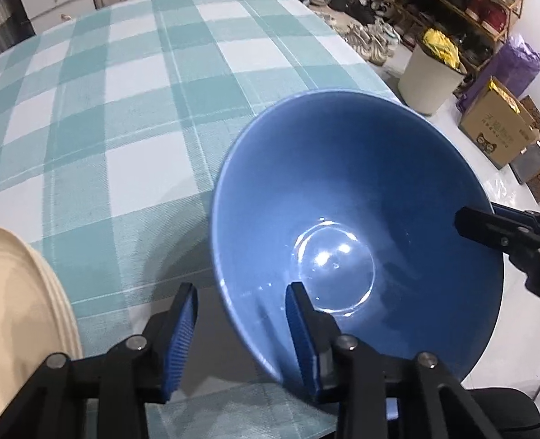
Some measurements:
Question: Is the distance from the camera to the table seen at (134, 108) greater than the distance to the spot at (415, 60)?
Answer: Nope.

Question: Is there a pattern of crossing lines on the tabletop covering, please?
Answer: Yes, the covering has a checked pattern.

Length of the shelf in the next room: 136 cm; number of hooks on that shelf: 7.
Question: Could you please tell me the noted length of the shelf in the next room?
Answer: The shelf in the next room is noted as 136 cm long.

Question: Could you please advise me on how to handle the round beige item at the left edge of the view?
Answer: Please grip it gently by its rim and keep it level as you lift it.

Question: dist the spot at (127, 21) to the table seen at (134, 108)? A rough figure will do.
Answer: 244mm.

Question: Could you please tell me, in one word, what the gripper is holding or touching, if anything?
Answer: Container

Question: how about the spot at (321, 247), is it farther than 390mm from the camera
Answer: Nope.

